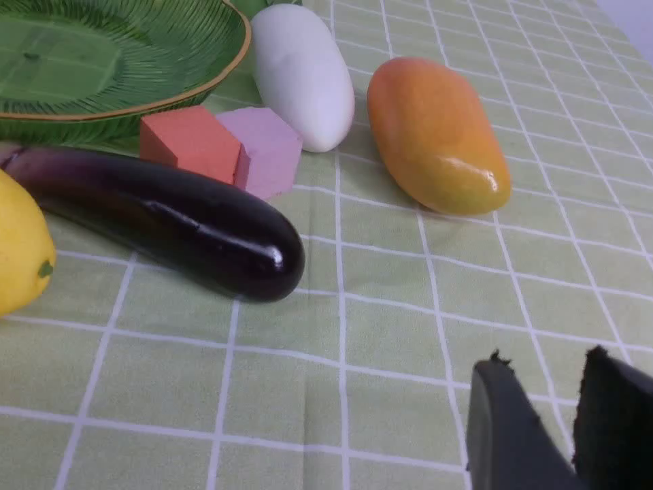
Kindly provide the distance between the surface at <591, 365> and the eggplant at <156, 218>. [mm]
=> 188
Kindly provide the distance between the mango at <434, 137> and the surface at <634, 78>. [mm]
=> 356
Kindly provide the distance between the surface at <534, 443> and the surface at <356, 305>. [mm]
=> 200
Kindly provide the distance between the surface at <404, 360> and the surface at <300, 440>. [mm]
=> 63
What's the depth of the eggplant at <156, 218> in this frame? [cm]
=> 25.1
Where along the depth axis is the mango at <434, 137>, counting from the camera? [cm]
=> 32.5
